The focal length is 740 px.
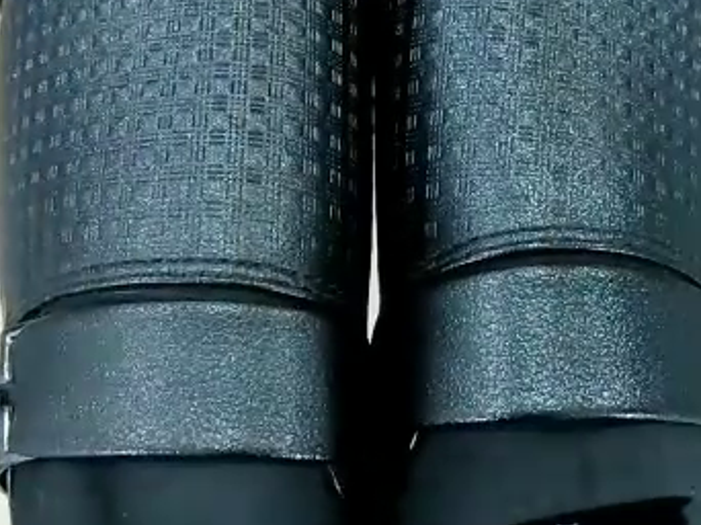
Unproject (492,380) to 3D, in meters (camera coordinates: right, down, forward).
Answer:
(0.020, 0.017, 0.104)

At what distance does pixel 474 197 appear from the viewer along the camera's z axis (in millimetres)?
112

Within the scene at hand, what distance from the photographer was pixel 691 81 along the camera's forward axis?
114 mm

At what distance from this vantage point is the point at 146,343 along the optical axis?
103mm

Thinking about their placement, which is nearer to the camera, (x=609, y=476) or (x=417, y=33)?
(x=609, y=476)

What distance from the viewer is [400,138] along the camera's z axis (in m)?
0.123

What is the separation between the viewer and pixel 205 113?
0.360 ft

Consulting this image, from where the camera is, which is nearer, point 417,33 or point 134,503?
point 134,503

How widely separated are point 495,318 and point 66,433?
0.210 feet

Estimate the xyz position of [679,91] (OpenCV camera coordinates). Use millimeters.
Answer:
(54, -28, 113)

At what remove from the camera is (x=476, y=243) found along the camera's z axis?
111 mm

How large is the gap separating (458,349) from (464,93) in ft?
0.131

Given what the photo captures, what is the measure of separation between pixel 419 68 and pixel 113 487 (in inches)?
3.17

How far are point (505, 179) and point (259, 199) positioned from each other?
0.037m

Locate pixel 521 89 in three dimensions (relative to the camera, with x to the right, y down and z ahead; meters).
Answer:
(0.026, -0.026, 0.110)

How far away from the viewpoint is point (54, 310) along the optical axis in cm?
10.9

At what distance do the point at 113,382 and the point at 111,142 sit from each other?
0.037m

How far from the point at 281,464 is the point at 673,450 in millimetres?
56

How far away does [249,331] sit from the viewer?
10.5cm

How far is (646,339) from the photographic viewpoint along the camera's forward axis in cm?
10.3
